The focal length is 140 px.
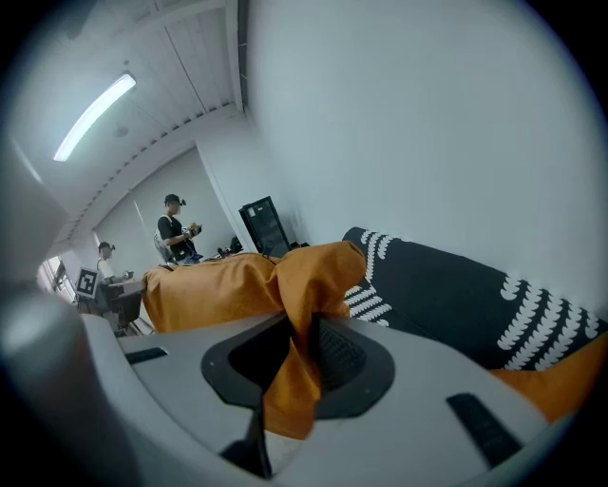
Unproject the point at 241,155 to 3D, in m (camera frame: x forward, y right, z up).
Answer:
(2.122, -1.064, 1.497)

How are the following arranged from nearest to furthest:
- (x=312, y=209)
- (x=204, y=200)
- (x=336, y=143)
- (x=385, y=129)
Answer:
(x=385, y=129), (x=336, y=143), (x=312, y=209), (x=204, y=200)

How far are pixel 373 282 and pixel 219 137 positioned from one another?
9.792ft

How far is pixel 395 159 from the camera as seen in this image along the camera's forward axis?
1.349 ft

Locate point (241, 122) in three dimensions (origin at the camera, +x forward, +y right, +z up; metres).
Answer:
(1.952, -1.085, 2.107)

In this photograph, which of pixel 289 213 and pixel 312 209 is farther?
pixel 289 213

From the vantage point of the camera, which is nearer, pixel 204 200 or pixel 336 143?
pixel 336 143

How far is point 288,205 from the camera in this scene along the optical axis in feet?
8.10

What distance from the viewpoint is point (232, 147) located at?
6.716ft

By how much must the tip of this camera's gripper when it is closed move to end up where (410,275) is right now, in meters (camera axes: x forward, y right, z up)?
(0.355, 0.407, -0.067)

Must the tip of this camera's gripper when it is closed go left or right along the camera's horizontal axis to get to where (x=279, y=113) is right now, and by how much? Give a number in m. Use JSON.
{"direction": "left", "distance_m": 0.212}

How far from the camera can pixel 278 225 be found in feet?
5.97

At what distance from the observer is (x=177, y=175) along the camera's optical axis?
78.51 inches

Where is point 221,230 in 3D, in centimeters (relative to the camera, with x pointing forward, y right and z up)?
(246.6, -153.6, 23.6)

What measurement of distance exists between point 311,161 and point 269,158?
5.121 ft

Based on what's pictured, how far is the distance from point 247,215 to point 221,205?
94.3 cm

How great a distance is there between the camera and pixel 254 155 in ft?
7.10

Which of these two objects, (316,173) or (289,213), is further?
(289,213)

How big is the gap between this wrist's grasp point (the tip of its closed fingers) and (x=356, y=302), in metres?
0.68

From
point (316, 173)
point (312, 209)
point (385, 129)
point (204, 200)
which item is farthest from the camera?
point (204, 200)

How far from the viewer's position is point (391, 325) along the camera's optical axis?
495 mm

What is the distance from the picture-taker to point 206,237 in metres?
2.42

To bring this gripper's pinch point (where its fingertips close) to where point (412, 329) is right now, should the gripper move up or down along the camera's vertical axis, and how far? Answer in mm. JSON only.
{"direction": "down", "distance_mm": 292}

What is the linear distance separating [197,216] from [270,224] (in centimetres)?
162.7

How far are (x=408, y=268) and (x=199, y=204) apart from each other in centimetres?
300.7

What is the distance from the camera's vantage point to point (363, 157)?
54.4 centimetres

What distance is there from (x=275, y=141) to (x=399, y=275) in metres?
1.82
